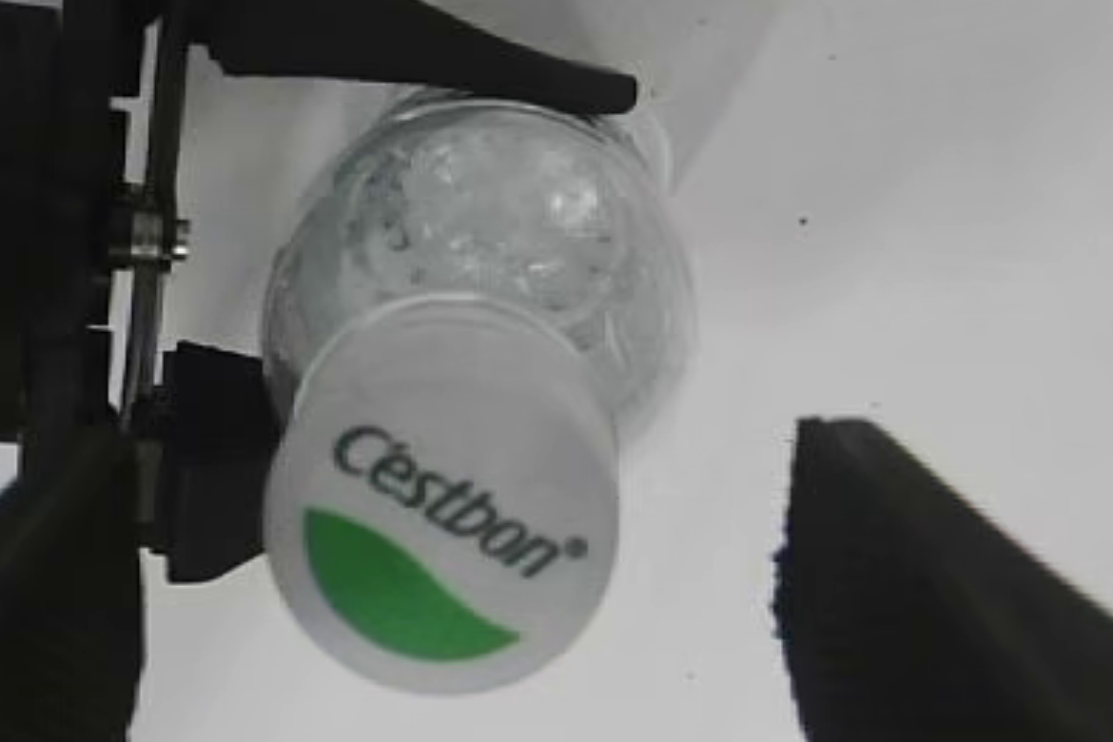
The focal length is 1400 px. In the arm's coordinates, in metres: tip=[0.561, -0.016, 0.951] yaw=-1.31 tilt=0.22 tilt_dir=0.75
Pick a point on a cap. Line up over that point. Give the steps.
Cap: at (440, 529)
Where the gripper would land: (467, 529)
Error right in the image ≈ -0.002 m
Error up in the image ≈ 0.001 m
Image right, in the arm's axes = (cos(yaw), sin(yaw)) = (cos(-1.31), sin(-1.31)) = (0.258, -0.966)
Image up, in the arm's axes = (-sin(yaw), cos(yaw)) = (0.966, 0.258)
Move = error right * image right + error up * image up = -0.002 * (0.258, -0.966) + 0.001 * (0.966, 0.258) = (0.000, 0.002) m
Goal = tip + move = (0.561, -0.016) + (0.000, 0.002) = (0.561, -0.014) m
Length of the move = sqrt(0.000^2 + 0.002^2) = 0.002 m
Already lined up (within 0.02 m)? 0.002 < 0.02, so yes
